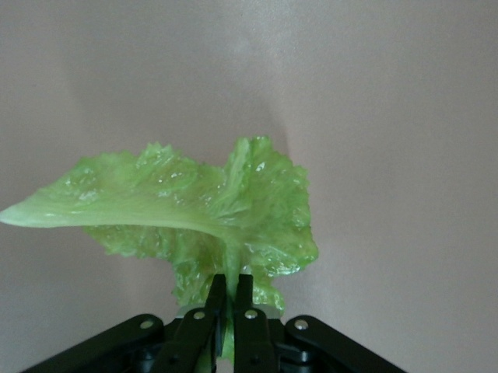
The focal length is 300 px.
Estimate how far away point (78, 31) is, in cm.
19.5
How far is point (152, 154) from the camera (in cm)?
14.3
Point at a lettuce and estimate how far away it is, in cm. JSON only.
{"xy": [234, 219], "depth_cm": 13.7}
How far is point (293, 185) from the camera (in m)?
0.15
